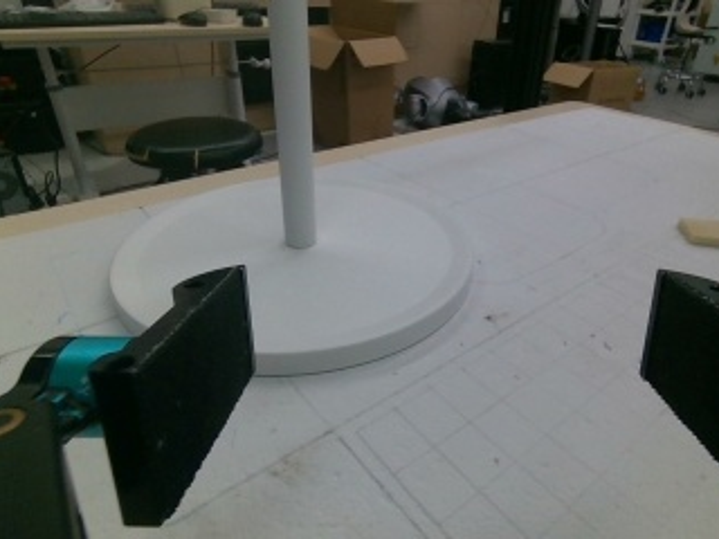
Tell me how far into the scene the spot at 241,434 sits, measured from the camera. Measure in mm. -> 188 mm
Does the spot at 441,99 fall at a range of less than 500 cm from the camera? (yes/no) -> yes
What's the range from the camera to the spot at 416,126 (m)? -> 2.655 m
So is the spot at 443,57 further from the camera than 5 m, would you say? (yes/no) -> no
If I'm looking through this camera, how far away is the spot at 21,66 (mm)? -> 2249 mm
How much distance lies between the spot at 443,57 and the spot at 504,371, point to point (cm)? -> 317.1 cm
